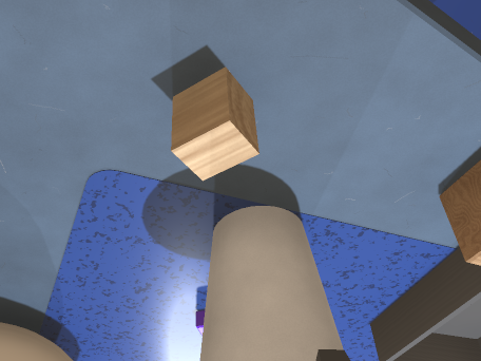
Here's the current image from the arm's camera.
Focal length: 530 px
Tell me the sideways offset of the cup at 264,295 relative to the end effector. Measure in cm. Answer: right 4.2 cm
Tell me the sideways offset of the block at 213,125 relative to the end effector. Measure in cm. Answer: right 1.3 cm
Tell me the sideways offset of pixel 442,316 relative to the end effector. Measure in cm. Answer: right 17.7 cm
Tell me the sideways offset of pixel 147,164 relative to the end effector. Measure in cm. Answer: left 2.3 cm
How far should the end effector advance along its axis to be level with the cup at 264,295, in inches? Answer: 5.2 in
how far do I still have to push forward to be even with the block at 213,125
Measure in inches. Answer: 5.6 in
